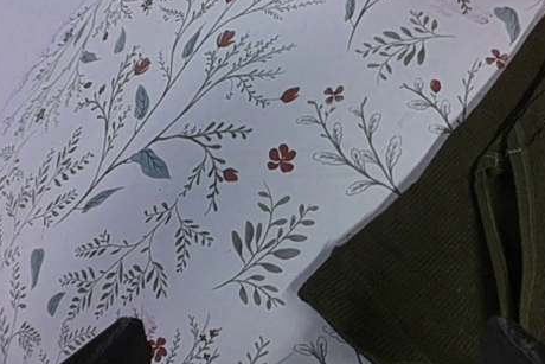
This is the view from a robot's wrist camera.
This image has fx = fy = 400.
If you want to line up with the olive cloth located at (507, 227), is it a left or a right move? right
What is the depth value of the olive cloth? [m] 0.156
